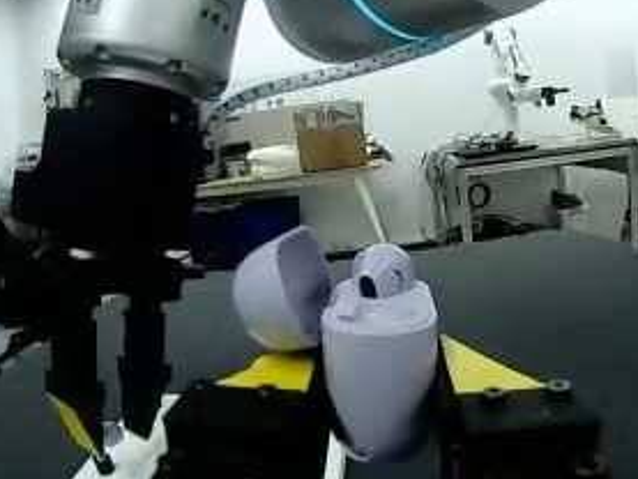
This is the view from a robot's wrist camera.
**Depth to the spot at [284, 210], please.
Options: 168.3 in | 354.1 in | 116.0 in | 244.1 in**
116.0 in

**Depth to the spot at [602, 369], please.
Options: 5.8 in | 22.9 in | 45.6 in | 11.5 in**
11.5 in

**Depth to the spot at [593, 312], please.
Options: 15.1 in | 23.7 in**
15.1 in

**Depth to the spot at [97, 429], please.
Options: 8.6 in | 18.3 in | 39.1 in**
8.6 in

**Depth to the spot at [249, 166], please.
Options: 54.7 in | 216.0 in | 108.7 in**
108.7 in

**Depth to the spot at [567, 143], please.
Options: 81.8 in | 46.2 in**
81.8 in

